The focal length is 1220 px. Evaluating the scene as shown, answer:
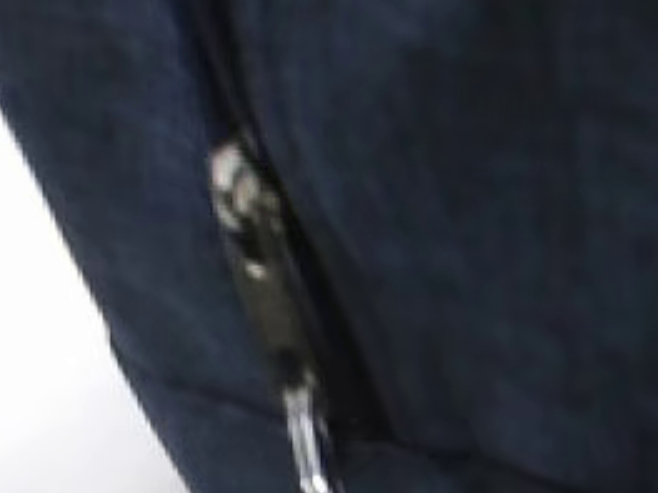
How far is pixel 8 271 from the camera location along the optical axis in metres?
0.374

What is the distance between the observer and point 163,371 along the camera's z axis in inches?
5.93

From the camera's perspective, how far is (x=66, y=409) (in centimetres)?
30.4

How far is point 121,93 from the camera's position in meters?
0.122

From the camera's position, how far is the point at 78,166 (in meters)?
0.133

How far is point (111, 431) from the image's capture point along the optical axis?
0.289 meters

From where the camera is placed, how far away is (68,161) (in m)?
0.133
